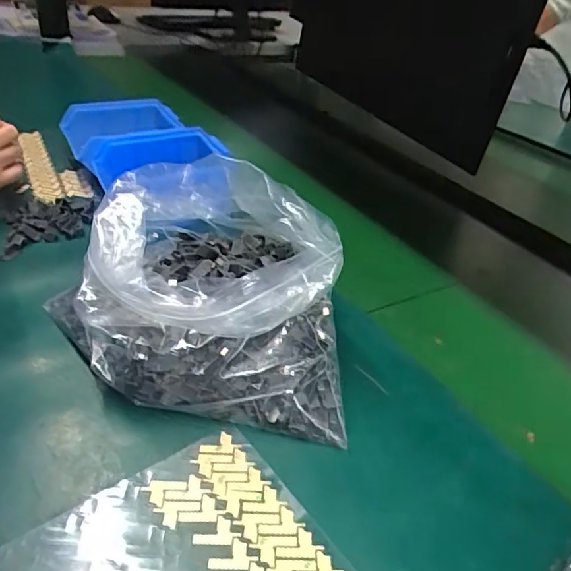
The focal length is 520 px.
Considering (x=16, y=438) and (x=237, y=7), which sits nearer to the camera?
(x=16, y=438)

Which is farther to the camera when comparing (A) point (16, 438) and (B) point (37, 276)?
(B) point (37, 276)

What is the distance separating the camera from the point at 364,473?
339 millimetres

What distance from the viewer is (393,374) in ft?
1.370

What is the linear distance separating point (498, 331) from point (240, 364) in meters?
0.260

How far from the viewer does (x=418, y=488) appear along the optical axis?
13.05 inches

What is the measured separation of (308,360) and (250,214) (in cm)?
15.3

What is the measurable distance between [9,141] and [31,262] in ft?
0.455

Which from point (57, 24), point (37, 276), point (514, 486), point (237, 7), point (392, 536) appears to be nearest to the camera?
point (392, 536)

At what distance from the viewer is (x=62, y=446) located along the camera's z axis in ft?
1.113

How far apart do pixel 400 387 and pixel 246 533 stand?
6.62 inches

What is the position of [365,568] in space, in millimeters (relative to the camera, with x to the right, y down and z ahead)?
(44, 156, 286)

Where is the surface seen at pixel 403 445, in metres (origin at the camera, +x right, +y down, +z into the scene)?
(0.082, 0.111, 0.361)

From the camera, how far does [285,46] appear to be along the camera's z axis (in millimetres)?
1382

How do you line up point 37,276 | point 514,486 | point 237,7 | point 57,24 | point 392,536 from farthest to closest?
point 237,7, point 57,24, point 37,276, point 514,486, point 392,536

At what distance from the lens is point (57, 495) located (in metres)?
0.310

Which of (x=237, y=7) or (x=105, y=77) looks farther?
(x=237, y=7)

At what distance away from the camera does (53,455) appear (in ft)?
1.090

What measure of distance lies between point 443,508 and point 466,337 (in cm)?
19.2

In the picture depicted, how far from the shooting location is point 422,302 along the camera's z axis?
1.678 ft

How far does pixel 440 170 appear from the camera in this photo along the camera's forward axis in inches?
30.69

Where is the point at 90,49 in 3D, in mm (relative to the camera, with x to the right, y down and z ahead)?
(-427, -517, 1137)

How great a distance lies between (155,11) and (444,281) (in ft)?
4.047
